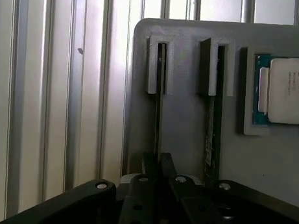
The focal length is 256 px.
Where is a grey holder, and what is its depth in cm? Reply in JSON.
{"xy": [183, 88], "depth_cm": 17.5}
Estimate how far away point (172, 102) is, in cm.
17.5
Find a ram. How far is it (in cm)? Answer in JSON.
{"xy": [157, 119], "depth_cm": 17.1}
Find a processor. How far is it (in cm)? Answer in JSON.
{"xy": [295, 90], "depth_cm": 16.5}
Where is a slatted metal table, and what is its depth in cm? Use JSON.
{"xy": [60, 88], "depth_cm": 18.0}
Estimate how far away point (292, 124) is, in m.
0.179
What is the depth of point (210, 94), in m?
0.155
